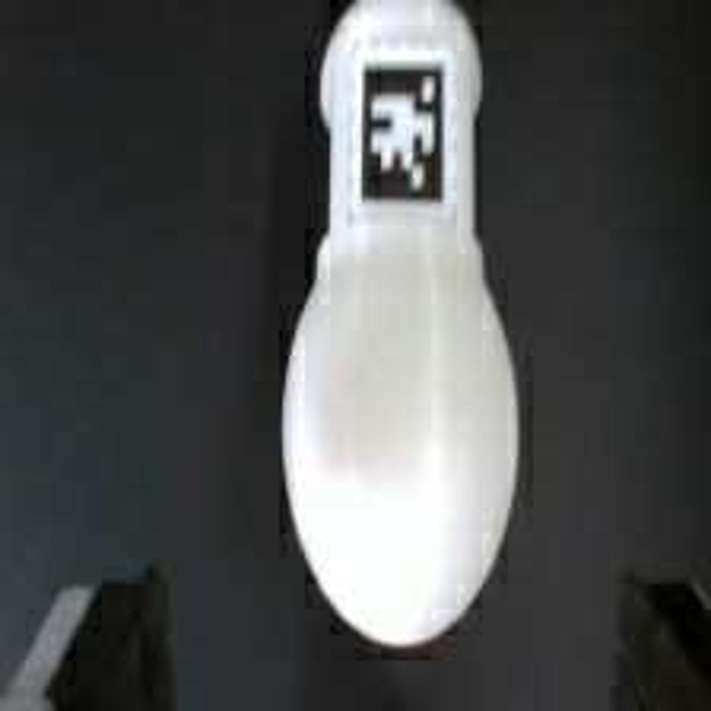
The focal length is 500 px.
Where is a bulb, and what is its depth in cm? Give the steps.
Position in the image: (401, 436)
Opposite edges: (299, 323), (499, 323)
Size in the image = 499 − 299 = 200 px
Actual size ≈ 4.5 cm
Depth = focal length × actual size ÷ size in the image = 500 × 4.5 ÷ 200 = 11.2 cm
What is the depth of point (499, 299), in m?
0.162
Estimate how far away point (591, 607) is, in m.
0.161
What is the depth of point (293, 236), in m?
0.160
